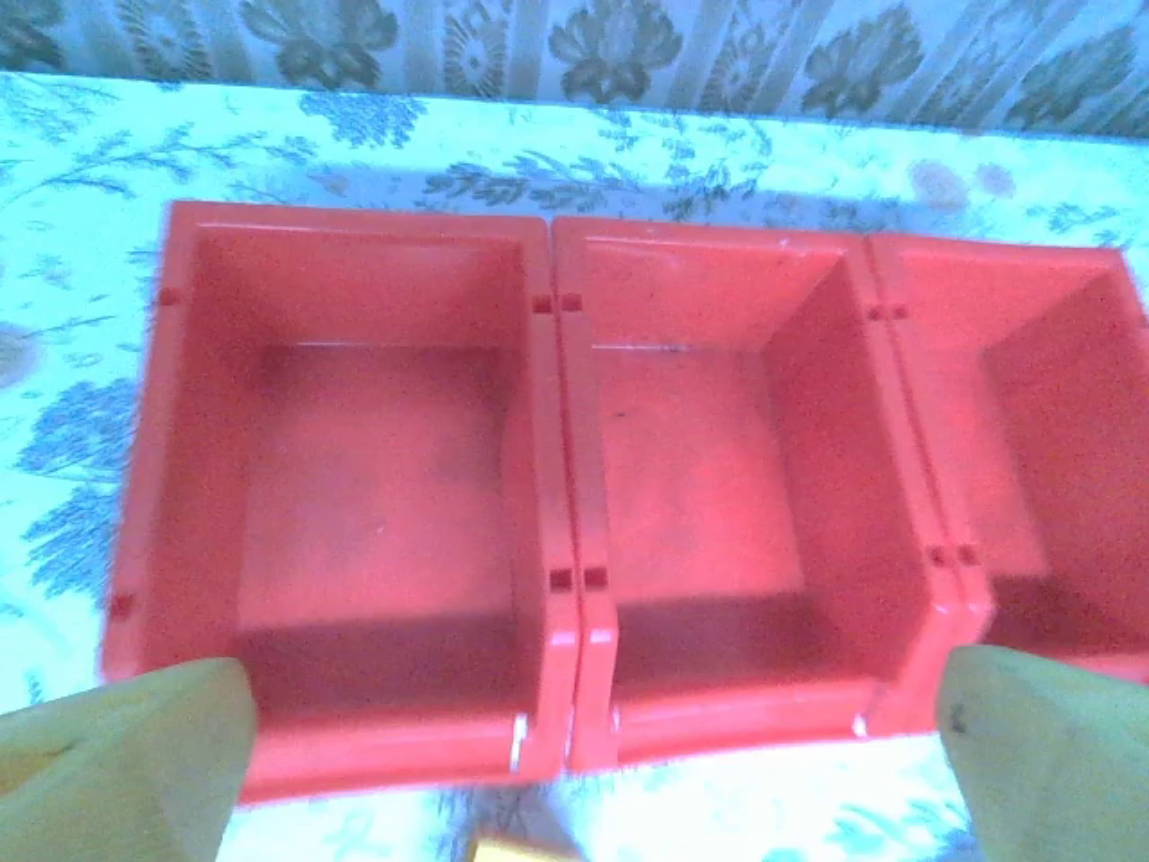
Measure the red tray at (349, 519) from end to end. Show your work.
True span ≈ 18.2 cm
Opposite edges: (334, 789), (362, 212)
Span in the image = √((362 − 334)² + (789 − 212)²) = 578 px
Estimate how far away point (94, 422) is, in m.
0.27
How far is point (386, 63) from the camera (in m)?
0.34
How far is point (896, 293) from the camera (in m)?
0.26
